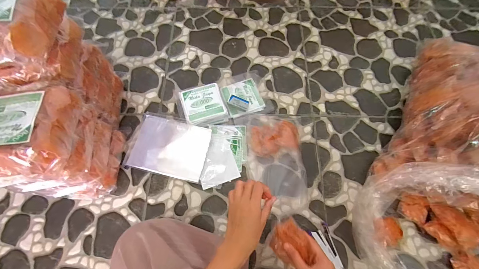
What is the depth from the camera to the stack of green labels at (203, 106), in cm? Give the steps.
Edge pixels: (183, 111), (223, 101)
Real size across the view ≈ 10.9 cm
Size in the image = √((223 - 183)² + (111 - 101)²) = 41 px
Focal length ≈ 230 px
Depth = focal length × real size / size in the image = 230 × 10.9 / 41 = 61.1 cm
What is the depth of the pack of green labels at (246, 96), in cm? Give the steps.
Edge pixels: (227, 108), (261, 96)
Real size across the view ≈ 9.6 cm
Size in the image = √((261 - 227)² + (108 - 96)²) = 36 px
Depth = focal length × real size / size in the image = 230 × 9.6 / 36 = 61.3 cm
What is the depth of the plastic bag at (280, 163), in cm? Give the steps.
Edge pixels: (265, 115), (281, 213)
Real size across the view ≈ 23.1 cm
Size in the image = √((281 - 265)² + (213 - 115)²) = 99 px
Depth = focal length × real size / size in the image = 230 × 23.1 / 99 = 53.7 cm
